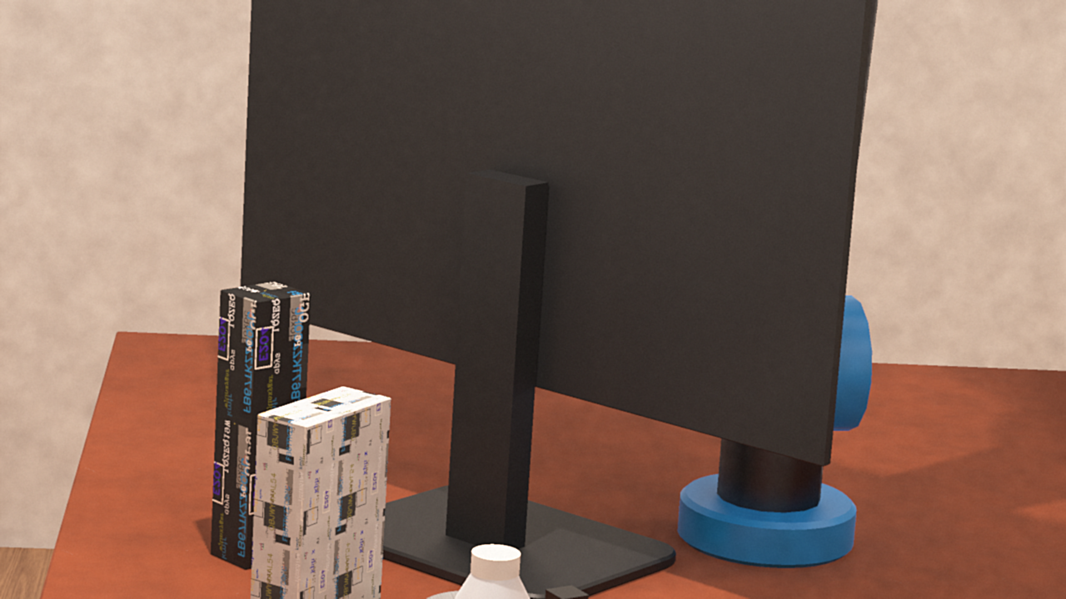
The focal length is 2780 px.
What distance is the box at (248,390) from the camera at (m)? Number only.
1.93
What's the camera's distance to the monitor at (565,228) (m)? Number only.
1.95
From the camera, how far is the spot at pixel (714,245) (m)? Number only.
1.87
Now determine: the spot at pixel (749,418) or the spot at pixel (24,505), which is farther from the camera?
spot at pixel (24,505)
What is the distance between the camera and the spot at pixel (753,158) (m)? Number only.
1.84
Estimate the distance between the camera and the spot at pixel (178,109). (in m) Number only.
4.07
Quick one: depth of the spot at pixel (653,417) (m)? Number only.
1.93
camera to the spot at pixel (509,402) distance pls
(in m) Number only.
1.97
